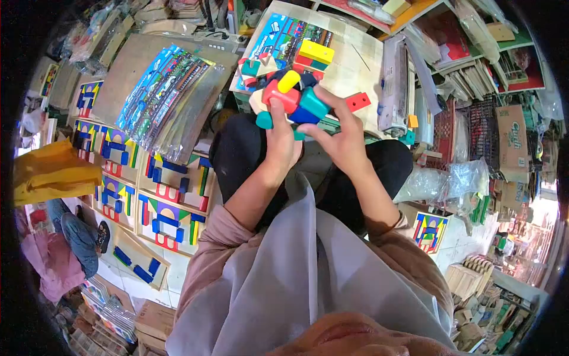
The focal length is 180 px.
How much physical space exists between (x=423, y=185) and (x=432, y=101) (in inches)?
16.74

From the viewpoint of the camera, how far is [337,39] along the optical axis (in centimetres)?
44.8

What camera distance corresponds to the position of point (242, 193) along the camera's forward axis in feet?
1.04

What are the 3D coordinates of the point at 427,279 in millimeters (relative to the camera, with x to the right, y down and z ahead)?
(195, 143, 181)

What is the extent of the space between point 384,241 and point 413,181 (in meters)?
0.51

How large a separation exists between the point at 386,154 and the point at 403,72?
0.30 meters

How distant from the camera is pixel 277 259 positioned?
234mm

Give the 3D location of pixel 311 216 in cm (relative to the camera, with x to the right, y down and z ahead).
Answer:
(3.1, 6.1, 29.7)

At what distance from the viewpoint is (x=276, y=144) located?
27.9 centimetres

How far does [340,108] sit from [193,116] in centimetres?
45.2

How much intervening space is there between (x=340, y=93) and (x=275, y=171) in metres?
0.34

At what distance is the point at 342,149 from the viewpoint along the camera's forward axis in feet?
0.86

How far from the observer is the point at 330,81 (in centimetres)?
46.0

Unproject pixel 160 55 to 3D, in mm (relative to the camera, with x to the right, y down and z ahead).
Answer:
(-449, -421, 382)

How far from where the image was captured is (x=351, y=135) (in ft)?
0.80

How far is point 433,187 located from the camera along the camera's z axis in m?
0.60

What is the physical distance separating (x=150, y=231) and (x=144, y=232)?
0.154 feet

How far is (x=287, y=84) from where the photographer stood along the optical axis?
230 millimetres
